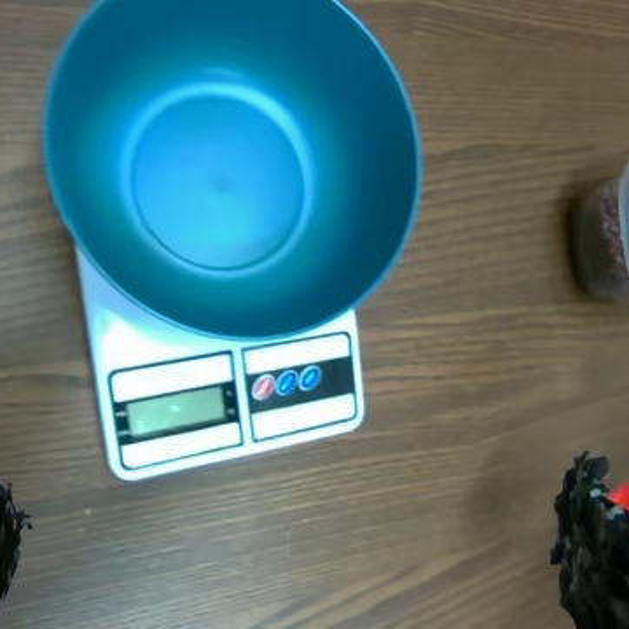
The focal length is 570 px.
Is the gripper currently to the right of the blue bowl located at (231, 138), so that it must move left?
Yes.
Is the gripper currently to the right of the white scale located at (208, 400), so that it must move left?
Yes.
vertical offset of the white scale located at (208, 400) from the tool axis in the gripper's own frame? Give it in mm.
down 110
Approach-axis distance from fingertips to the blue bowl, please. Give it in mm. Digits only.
247
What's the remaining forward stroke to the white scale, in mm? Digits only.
194
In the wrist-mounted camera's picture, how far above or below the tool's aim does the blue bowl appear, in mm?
up 23
